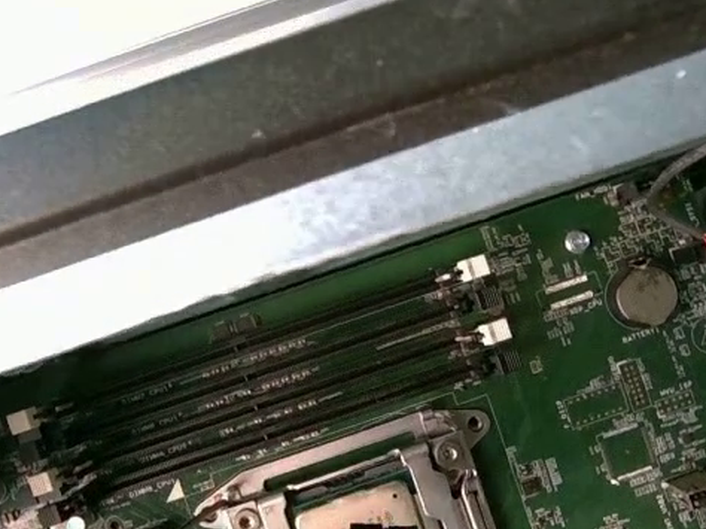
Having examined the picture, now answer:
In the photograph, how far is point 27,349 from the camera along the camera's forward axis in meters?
0.048

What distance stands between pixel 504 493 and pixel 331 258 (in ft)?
0.562

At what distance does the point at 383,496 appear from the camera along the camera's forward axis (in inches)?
7.28

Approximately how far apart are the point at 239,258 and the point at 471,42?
2.6cm

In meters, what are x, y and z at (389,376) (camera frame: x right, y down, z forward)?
(0.012, 0.037, 0.194)

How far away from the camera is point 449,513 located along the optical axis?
186 millimetres

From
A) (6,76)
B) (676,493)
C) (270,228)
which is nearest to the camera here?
(270,228)

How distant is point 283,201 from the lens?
0.049 metres

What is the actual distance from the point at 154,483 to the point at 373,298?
0.096 meters

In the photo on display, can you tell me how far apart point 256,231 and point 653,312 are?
0.590ft

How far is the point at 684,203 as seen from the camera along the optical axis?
0.664ft

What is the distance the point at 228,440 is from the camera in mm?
192

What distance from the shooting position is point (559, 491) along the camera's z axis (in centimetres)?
19.4

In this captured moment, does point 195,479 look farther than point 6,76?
No

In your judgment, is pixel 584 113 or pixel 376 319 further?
pixel 376 319

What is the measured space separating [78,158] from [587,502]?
0.652ft

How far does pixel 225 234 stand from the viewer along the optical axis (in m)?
0.049

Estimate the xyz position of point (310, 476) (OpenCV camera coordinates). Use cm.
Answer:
(-1.4, 7.0, 19.1)

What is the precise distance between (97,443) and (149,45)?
0.147 metres

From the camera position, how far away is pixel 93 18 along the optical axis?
0.226 m

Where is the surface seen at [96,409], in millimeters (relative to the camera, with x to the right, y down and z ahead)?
(-86, 48, 192)

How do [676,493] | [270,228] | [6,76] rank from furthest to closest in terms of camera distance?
1. [6,76]
2. [676,493]
3. [270,228]
